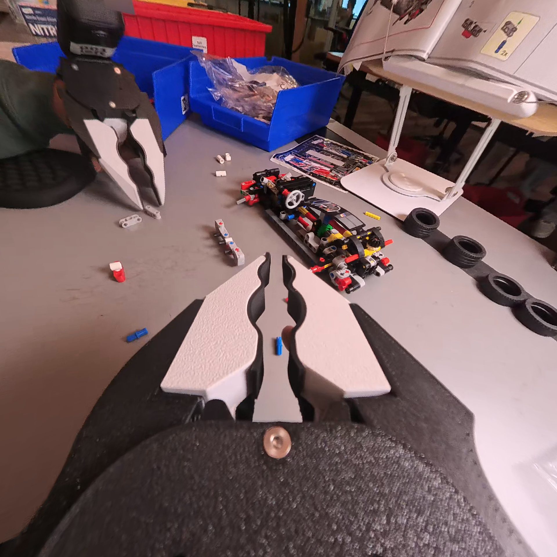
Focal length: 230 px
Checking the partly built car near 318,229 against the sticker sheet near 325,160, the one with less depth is the partly built car.
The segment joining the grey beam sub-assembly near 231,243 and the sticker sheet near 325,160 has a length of 32.7 cm.
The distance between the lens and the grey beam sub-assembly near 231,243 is 26.5 cm.
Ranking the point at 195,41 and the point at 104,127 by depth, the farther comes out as the point at 195,41.
